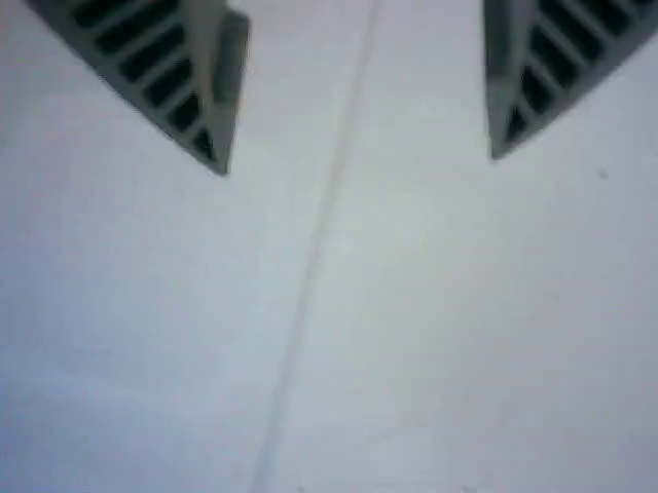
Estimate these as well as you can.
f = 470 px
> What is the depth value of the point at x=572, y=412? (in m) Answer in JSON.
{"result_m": 0.199}
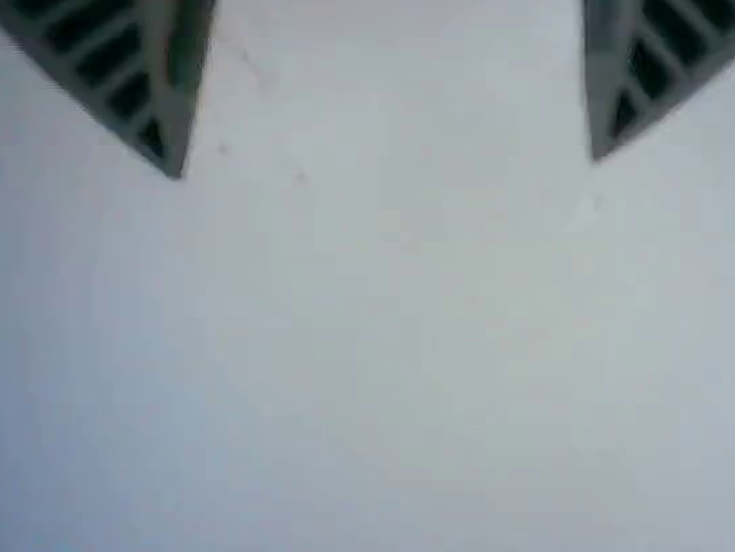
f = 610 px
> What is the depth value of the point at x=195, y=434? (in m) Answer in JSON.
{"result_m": 0.209}
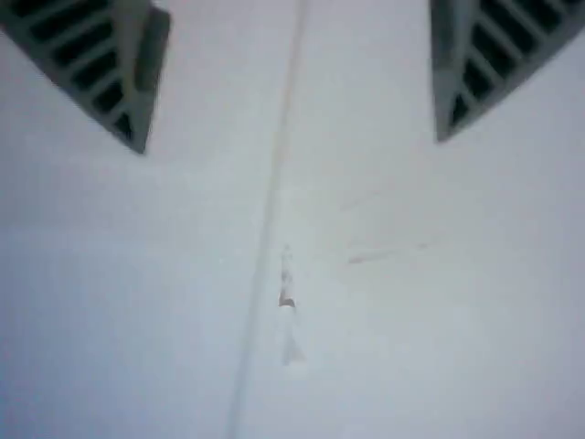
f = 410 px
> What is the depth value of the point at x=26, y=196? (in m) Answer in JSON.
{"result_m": 0.199}
